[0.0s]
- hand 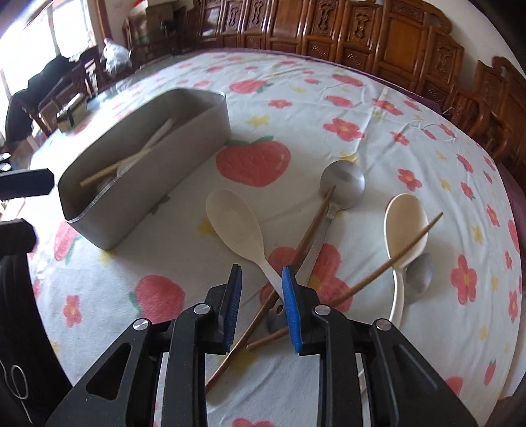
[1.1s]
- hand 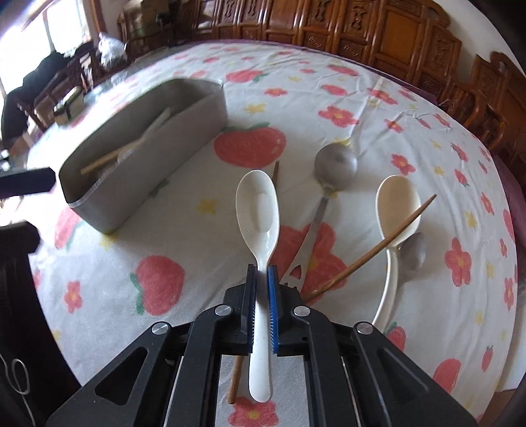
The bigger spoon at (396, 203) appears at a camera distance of 14.9 centimeters.
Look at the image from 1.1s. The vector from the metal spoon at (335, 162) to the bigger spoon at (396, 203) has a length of 7.0 centimeters.
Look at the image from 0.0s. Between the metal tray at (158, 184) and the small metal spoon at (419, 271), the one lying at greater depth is the metal tray.
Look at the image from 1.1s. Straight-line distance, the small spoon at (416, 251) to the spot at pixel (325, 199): 9.5 centimeters.
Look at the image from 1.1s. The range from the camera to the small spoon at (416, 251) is 13.2 centimeters.
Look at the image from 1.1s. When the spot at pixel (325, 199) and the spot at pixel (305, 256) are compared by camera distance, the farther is the spot at pixel (325, 199).
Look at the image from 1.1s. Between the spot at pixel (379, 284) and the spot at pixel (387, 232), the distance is 4.2 centimeters.
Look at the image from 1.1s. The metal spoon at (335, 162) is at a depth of 18.0 centimeters.
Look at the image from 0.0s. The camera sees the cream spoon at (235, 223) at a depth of 15.8 centimeters.
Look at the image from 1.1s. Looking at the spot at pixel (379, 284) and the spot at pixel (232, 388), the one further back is the spot at pixel (379, 284).
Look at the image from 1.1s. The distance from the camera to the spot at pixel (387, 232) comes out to 14.4 centimeters.
